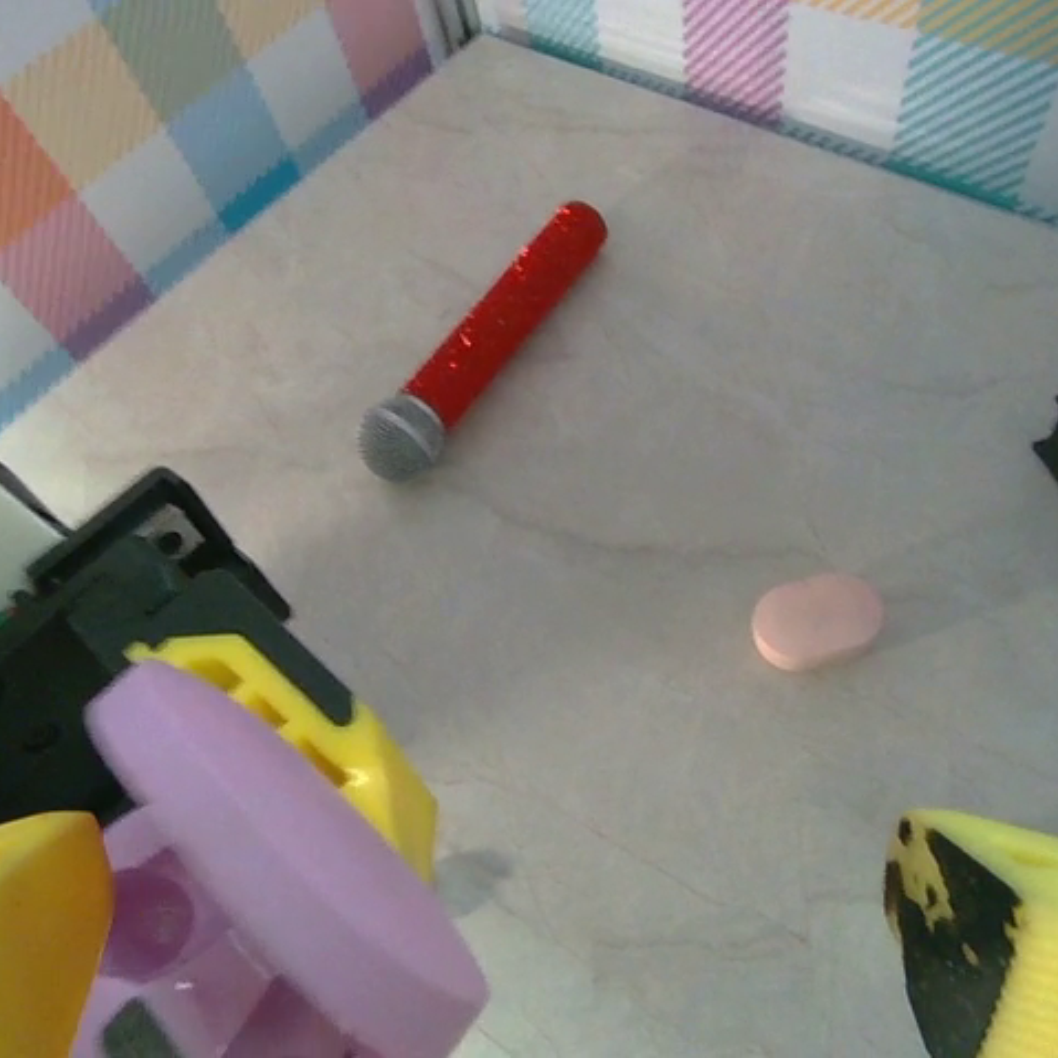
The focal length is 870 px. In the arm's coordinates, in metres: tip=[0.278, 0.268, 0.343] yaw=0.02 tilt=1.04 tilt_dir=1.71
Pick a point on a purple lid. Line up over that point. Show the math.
Purple lid: at (281, 860)
Spot straight below the gripper: (649, 1028)
Gap right in the image: about -0.021 m
Gap up in the image: about -0.001 m
Image right, in the arm's axes = (cos(yaw), sin(yaw)) = (cos(0.02), sin(0.02)) = (1.000, 0.020)
Image up, in the arm's axes = (-sin(yaw), cos(yaw)) = (-0.020, 1.000)
Move = gap right * image right + gap up * image up = -0.021 * (1.000, 0.020) + (-0.001) * (-0.020, 1.000) = (-0.021, -0.001) m
Goal = tip + move = (0.278, 0.268) + (-0.021, -0.001) = (0.257, 0.267) m
Distance to move = sqrt((-0.021)^2 + (-0.001)^2) = 0.021 m
Lined up before moving (within 0.02 m)? 0.021 >= 0.02, so no
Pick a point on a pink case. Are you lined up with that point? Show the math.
Pink case: at (818, 621)
Spot straight below the gripper: (649, 1028)
Gap right in the image: about 0.097 m
Gap up in the image: about 0.165 m
Image right, in the arm's axes = (cos(yaw), sin(yaw)) = (cos(0.02), sin(0.02)) = (1.000, 0.020)
Image up, in the arm's axes = (-sin(yaw), cos(yaw)) = (-0.020, 1.000)
Move = gap right * image right + gap up * image up = 0.097 * (1.000, 0.020) + 0.165 * (-0.020, 1.000) = (0.094, 0.167) m
Goal = tip + move = (0.278, 0.268) + (0.094, 0.167) = (0.372, 0.435) m
Distance to move = sqrt(0.094^2 + 0.167^2) = 0.192 m
Lined up (within 0.02 m)? 0.192 >= 0.02, so no
